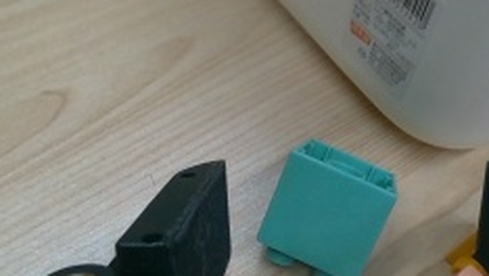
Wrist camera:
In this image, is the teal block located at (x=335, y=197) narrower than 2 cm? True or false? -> False
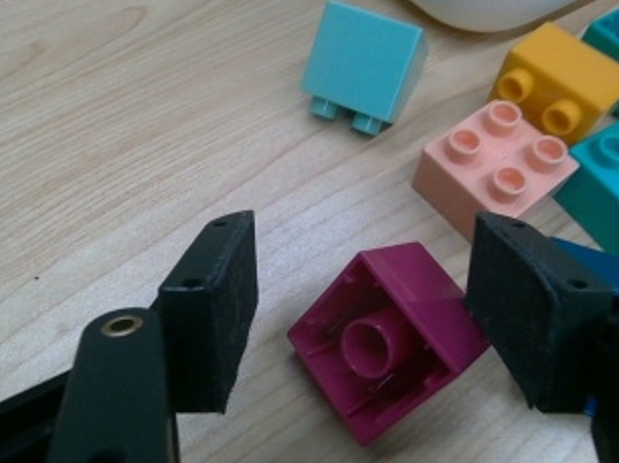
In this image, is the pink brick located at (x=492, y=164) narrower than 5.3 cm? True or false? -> True
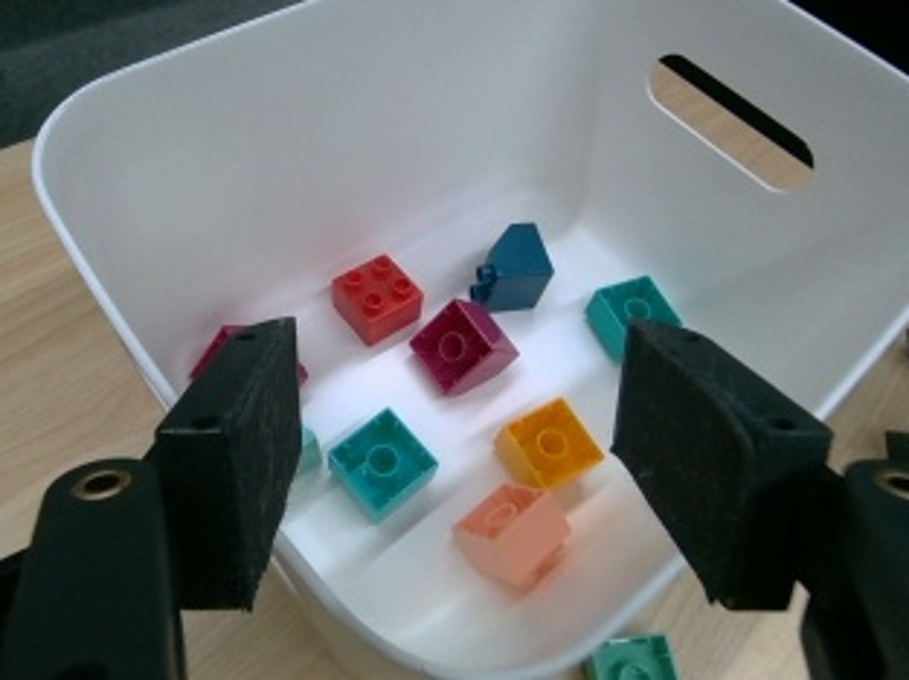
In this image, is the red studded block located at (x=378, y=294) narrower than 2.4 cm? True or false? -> False
